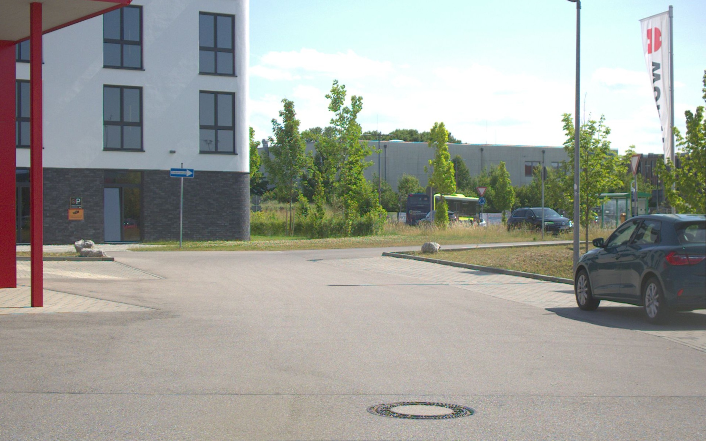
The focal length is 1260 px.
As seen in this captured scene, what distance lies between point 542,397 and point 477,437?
173cm

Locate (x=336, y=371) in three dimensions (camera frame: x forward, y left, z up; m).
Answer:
(11.16, 0.13, -1.37)

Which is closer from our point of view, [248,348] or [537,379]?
[537,379]

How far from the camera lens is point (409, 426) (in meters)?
8.50

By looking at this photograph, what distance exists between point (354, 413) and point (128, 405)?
169cm

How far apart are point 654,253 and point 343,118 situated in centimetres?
3932

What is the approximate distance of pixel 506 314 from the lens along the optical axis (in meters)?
17.2

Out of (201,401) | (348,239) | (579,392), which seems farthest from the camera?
(348,239)

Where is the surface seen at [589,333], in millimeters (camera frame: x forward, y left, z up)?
(14825, -2809, -1370)

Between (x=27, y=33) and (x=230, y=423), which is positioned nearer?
(x=230, y=423)

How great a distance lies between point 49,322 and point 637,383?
7.15 metres

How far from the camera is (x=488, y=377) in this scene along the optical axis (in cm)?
1090

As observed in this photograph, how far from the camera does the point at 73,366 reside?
11166 mm

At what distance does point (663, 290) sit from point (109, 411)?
9.00 metres

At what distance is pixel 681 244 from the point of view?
621 inches

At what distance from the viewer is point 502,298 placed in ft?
68.1

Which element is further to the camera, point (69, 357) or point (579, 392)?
point (69, 357)

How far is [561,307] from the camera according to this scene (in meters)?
19.1

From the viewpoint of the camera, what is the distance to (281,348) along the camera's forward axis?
12477mm

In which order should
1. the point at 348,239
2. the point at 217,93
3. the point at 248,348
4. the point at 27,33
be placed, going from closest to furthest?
the point at 248,348 < the point at 27,33 < the point at 348,239 < the point at 217,93

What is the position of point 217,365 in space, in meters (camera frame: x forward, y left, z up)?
(11.24, 1.18, -1.32)

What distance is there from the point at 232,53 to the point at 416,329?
126 ft

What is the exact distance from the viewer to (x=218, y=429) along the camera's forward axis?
326 inches
